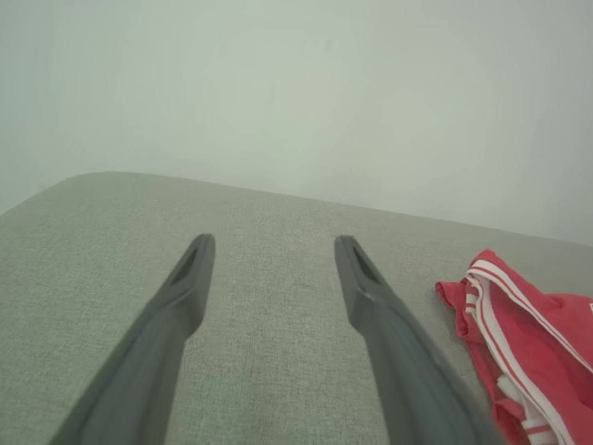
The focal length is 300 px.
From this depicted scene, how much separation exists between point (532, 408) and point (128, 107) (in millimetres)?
734

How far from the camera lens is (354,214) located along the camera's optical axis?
466 mm

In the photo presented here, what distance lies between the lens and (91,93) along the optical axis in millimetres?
567

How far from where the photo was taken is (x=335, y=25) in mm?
564

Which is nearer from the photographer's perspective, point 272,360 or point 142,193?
point 272,360

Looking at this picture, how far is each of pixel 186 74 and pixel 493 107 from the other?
62.4 cm

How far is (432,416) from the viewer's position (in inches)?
2.24

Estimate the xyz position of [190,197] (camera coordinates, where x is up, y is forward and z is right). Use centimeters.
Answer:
(3.7, 41.9, -15.2)

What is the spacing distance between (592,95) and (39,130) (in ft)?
3.83

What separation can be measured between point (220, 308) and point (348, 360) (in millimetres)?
111

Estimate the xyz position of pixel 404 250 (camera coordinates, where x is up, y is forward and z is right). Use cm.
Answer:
(-3.5, 38.9, 13.4)

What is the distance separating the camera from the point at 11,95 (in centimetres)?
54.5

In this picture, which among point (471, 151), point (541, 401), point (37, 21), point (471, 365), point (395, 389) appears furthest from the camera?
point (471, 151)

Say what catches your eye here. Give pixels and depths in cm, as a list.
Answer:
- garment [541,345]: 25.4 cm

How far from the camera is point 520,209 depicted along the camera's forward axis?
75.9cm

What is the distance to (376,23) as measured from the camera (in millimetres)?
570

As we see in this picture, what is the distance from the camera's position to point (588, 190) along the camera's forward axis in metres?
0.75

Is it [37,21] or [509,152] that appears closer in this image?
[37,21]
